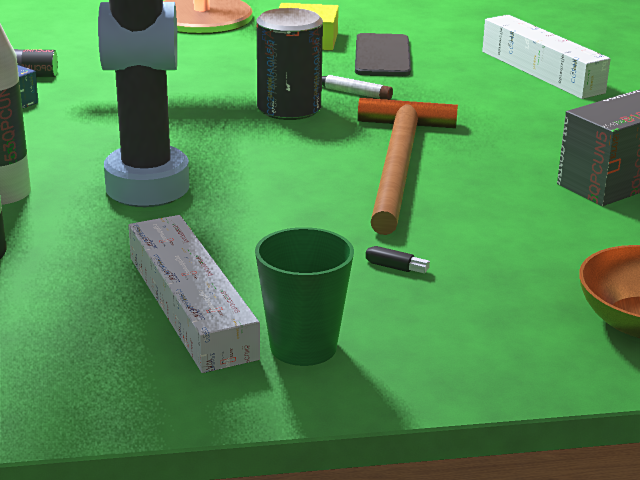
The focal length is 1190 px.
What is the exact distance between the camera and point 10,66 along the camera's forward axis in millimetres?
1098

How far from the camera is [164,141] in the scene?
114.1 cm

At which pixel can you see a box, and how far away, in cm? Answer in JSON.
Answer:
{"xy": [546, 56], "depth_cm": 145.2}

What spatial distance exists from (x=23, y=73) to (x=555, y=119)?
607mm

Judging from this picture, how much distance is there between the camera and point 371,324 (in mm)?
968

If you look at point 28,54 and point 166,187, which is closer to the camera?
point 166,187

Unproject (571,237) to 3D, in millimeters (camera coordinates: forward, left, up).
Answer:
(1106, -234, 2)

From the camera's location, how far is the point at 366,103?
132.8 centimetres

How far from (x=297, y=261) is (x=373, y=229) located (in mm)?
182

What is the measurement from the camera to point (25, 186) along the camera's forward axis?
1158mm

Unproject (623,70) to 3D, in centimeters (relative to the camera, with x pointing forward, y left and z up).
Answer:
(150.6, -38.4, 21.5)

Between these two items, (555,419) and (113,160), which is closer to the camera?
(555,419)

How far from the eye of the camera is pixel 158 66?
1.096 meters

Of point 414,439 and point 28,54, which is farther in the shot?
point 28,54

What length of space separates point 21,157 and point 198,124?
0.245 metres

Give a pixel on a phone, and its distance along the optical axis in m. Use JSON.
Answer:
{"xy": [382, 55], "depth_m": 1.517}

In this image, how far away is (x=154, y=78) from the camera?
1.104 meters

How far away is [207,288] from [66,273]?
0.518 feet

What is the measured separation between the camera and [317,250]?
930mm
